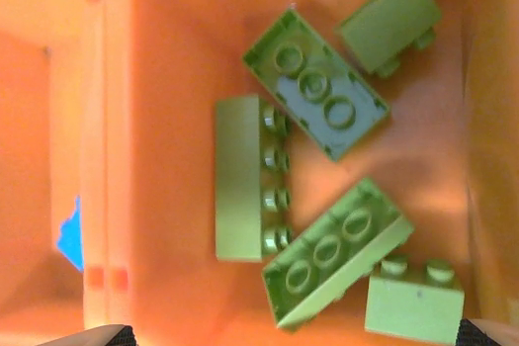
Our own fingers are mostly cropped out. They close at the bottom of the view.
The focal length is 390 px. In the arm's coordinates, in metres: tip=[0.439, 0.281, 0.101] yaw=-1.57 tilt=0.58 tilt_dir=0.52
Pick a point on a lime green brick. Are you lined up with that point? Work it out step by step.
Lime green brick: pixel (415, 304)
Spot straight below the gripper: (337, 299)
Error right in the picture ≈ 0.027 m
Error up in the picture ≈ -0.001 m
Picture right, in the arm's axes = (cos(yaw), sin(yaw)) = (cos(-1.57), sin(-1.57)) = (0.001, -1.000)
Picture up, in the arm's axes = (-sin(yaw), cos(yaw)) = (1.000, 0.001)
Move = error right * picture right + error up * picture up = 0.027 * (0.001, -1.000) + (-0.001) * (1.000, 0.001) = (-0.001, -0.027) m
Target = tip + move = (0.439, 0.281) + (-0.001, -0.027) = (0.438, 0.254) m
Length of the move = sqrt((-0.001)^2 + (-0.027)^2) = 0.027 m
Lined up (within 0.02 m)? 0.027 >= 0.02, so no
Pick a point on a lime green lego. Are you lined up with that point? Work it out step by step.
Lime green lego: pixel (323, 94)
Spot straight below the gripper: (337, 299)
Error right in the picture ≈ -0.007 m
Error up in the picture ≈ 0.080 m
Picture right, in the arm's axes = (cos(yaw), sin(yaw)) = (cos(-1.57), sin(-1.57)) = (0.001, -1.000)
Picture up, in the arm's axes = (-sin(yaw), cos(yaw)) = (1.000, 0.001)
Move = error right * picture right + error up * picture up = -0.007 * (0.001, -1.000) + 0.080 * (1.000, 0.001) = (0.080, 0.007) m
Target = tip + move = (0.439, 0.281) + (0.080, 0.007) = (0.519, 0.288) m
Length of the move = sqrt(0.080^2 + 0.007^2) = 0.080 m
Lined up (within 0.02 m)? 0.080 >= 0.02, so no
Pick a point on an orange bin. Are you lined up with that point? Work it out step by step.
Orange bin: pixel (102, 115)
Spot straight below the gripper: (337, 299)
Error right in the picture ≈ -0.060 m
Error up in the picture ≈ 0.061 m
Picture right, in the arm's axes = (cos(yaw), sin(yaw)) = (cos(-1.57), sin(-1.57)) = (0.001, -1.000)
Picture up, in the arm's axes = (-sin(yaw), cos(yaw)) = (1.000, 0.001)
Move = error right * picture right + error up * picture up = -0.060 * (0.001, -1.000) + 0.061 * (1.000, 0.001) = (0.061, 0.060) m
Target = tip + move = (0.439, 0.281) + (0.061, 0.060) = (0.500, 0.341) m
Length of the move = sqrt(0.061^2 + 0.060^2) = 0.086 m
Lined up (within 0.02 m)? 0.086 >= 0.02, so no
